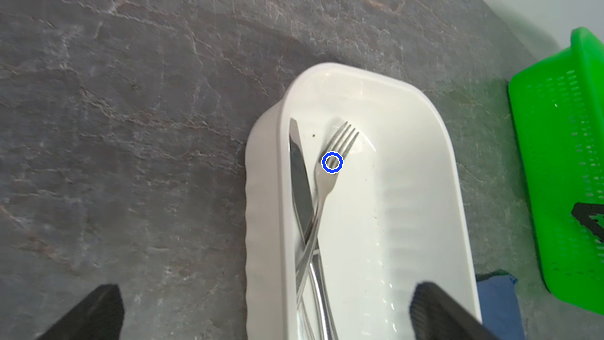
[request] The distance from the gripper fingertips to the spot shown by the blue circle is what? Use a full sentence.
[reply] The gap from the gripper tips to the spot shown by the blue circle is around 17.7 centimetres.
